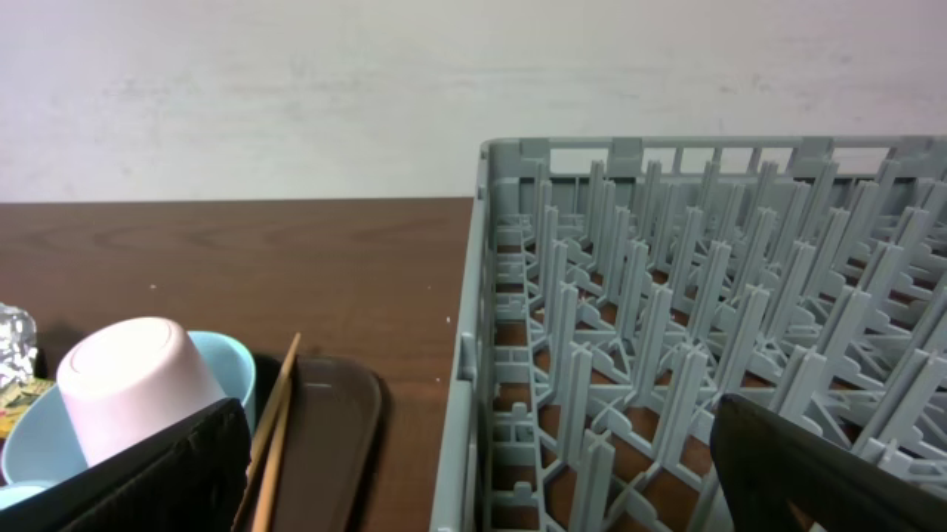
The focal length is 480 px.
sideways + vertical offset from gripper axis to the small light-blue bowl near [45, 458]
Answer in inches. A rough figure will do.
Left by 9in, then down by 5in
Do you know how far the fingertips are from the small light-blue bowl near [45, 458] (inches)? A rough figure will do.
11in
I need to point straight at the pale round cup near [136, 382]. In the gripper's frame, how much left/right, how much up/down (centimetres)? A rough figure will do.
Left by 16cm, then down by 7cm
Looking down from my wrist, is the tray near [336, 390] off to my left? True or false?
True
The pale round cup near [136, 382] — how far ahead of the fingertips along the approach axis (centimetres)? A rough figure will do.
11cm
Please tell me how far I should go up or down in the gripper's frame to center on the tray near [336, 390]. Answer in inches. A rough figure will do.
Down by 6in
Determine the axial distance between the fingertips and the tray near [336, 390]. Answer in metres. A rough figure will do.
0.19m
